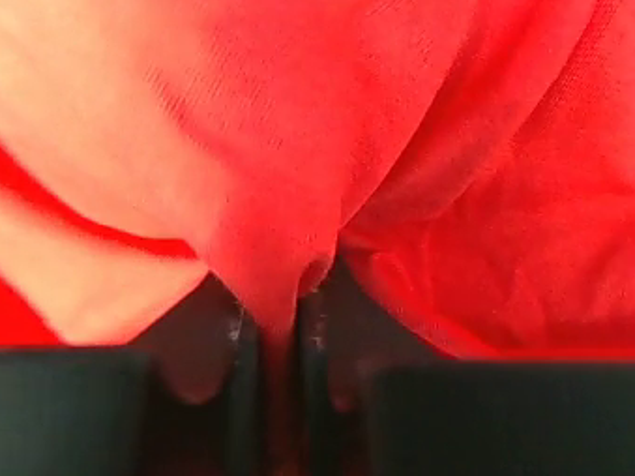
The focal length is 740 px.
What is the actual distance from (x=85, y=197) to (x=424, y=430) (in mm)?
124

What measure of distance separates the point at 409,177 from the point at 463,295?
0.094ft

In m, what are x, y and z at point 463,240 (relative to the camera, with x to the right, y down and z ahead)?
(0.028, 0.000, 0.144)

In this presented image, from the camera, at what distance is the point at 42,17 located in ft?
0.424

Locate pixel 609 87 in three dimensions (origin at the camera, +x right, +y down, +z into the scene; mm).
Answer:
(52, -27, 130)

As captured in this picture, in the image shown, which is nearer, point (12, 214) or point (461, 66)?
point (461, 66)

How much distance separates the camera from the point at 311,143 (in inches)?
4.49

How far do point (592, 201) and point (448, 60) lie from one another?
0.135ft

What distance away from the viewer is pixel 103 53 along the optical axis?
123mm

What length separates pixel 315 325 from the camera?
0.326ft

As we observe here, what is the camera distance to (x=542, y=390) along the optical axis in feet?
0.113

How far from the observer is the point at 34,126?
14.1 centimetres

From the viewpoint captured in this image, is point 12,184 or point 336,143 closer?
point 336,143

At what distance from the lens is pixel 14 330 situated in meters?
0.181

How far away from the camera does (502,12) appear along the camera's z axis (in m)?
0.124

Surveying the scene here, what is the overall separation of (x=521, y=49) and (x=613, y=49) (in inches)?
0.66

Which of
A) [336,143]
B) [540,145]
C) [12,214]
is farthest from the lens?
[12,214]

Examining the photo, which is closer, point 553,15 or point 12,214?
point 553,15

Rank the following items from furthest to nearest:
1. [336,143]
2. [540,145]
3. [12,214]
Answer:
1. [12,214]
2. [540,145]
3. [336,143]

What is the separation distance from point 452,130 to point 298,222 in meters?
0.036

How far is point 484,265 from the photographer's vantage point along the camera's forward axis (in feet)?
0.473

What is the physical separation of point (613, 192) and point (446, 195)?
31 mm

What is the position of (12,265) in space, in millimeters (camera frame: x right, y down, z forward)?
(-68, 6, 162)
